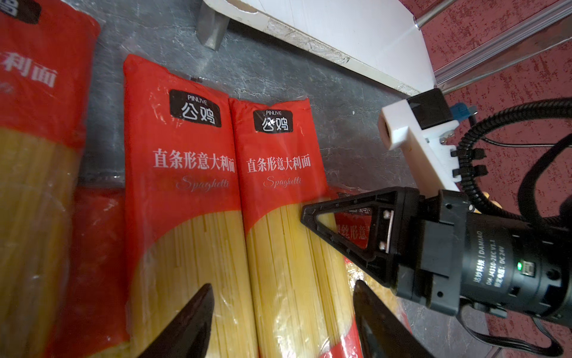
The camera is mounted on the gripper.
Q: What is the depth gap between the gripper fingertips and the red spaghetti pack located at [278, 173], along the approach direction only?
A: 4.1 in
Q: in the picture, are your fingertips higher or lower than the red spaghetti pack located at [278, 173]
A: lower
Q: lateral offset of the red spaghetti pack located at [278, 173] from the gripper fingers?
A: 0.1 in to the left
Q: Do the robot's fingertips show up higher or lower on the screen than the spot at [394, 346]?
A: higher
